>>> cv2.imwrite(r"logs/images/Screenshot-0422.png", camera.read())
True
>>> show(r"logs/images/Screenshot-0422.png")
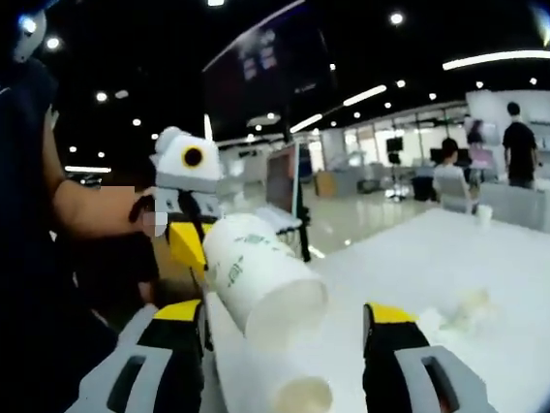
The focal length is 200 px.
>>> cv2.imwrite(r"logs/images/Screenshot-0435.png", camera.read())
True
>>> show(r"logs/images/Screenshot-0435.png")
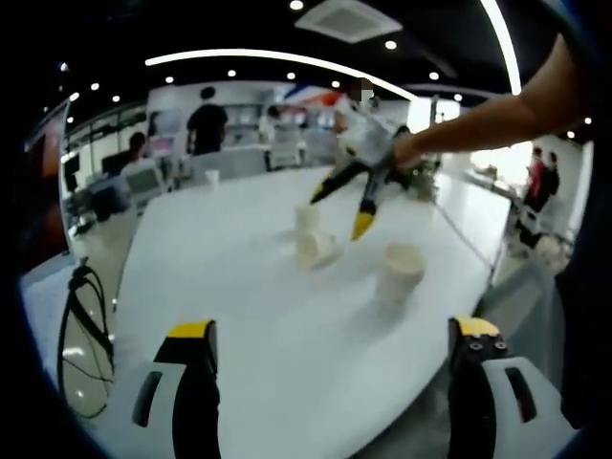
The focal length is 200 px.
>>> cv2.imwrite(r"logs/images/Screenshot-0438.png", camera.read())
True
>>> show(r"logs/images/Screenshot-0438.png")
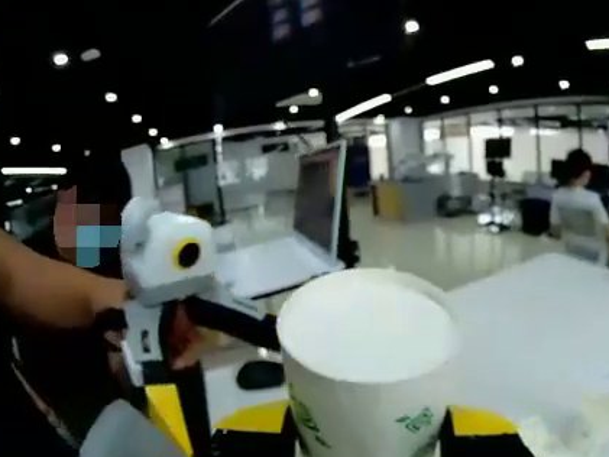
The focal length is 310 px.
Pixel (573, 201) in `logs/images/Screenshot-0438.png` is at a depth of 1633 mm.
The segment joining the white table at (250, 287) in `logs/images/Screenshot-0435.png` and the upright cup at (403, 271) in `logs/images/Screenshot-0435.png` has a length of 274 mm.
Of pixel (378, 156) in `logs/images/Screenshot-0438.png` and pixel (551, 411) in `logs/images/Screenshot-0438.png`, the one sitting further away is pixel (378, 156) in `logs/images/Screenshot-0438.png`.
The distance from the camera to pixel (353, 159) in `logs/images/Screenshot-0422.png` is 6165 mm.
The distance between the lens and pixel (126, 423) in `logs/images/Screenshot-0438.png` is 276 mm.
